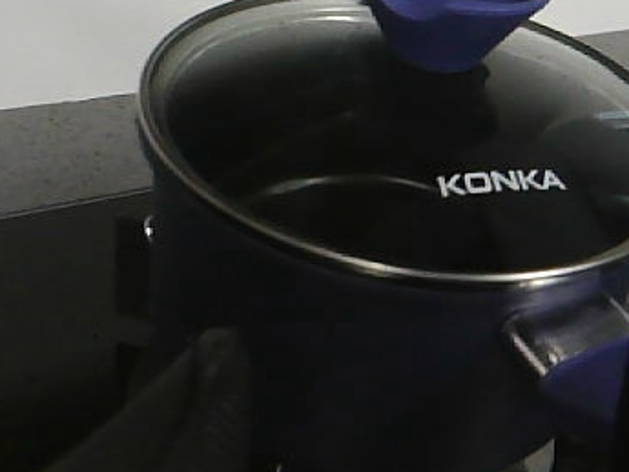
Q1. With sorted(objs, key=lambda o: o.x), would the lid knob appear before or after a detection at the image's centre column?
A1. after

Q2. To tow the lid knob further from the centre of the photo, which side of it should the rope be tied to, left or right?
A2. right

